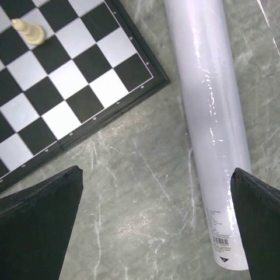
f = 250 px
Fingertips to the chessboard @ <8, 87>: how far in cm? 25.6 cm
